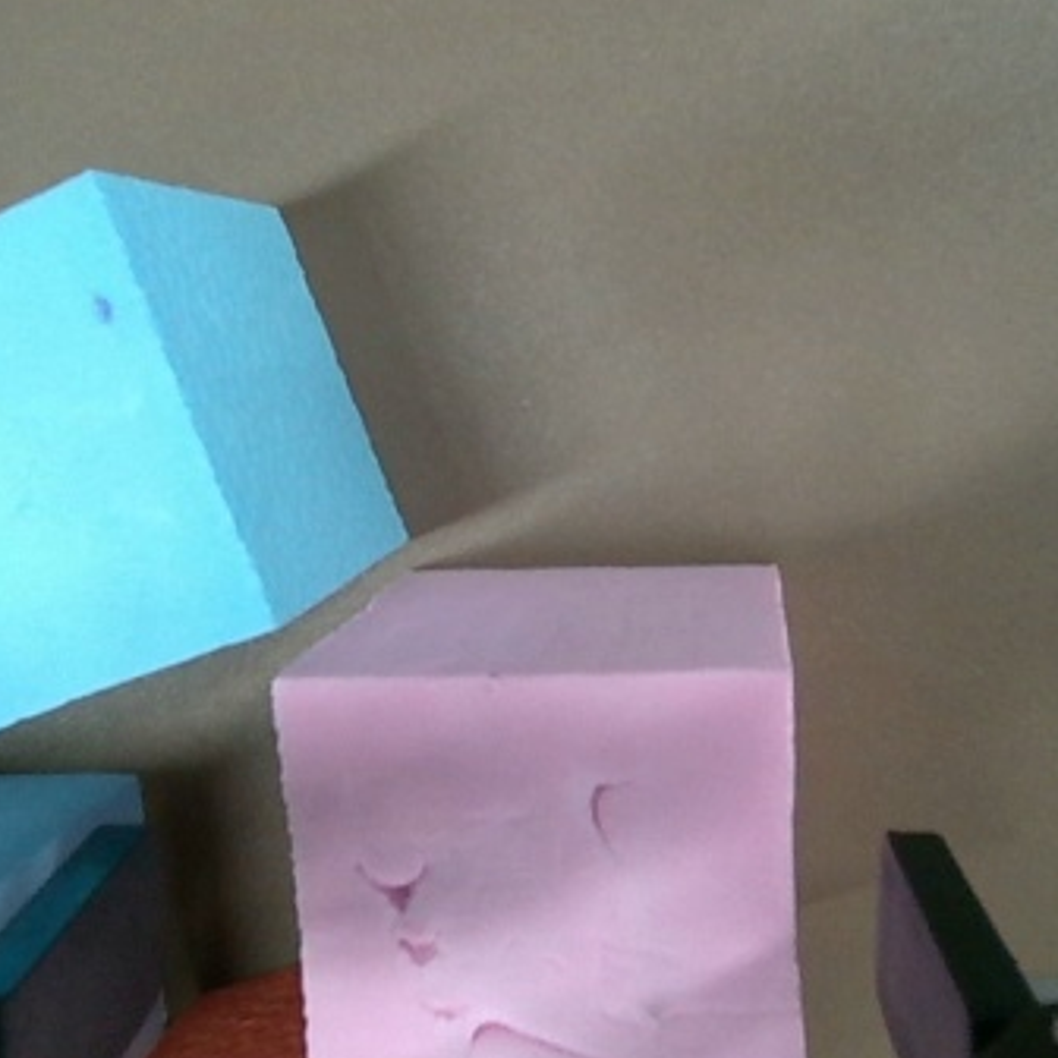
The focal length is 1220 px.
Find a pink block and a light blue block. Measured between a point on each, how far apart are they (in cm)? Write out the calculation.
Pink block: at (540, 763), depth ~ 14.6 cm
Light blue block: at (58, 458), depth ~ 14.8 cm
Difference in the image plane ~ 6.9 cm
Depth difference = 14.8 - 14.6 = 0.2 cm
Straight-line distance = sqrt(difference in the image plane**2 + depth difference**2) = sqrt(6.9**2 + 0.2**2) = 6.9 cm
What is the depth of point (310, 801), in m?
0.149
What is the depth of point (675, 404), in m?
0.198
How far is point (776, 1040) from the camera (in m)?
0.147
